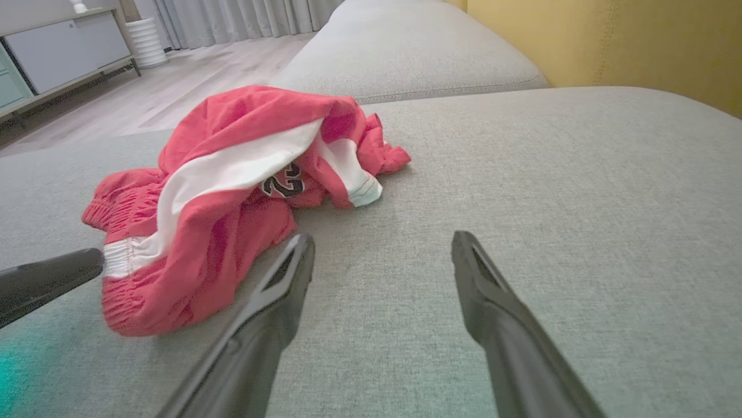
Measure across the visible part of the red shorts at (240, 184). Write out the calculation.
Actual span ≈ 18.2 cm
Edge pixels: (103, 282), (356, 102)
Apparent span = sqrt((356 - 103)^2 + (282 - 102)^2) = 310 px
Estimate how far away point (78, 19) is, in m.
2.098
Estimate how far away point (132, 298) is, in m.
0.159
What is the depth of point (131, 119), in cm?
178.9
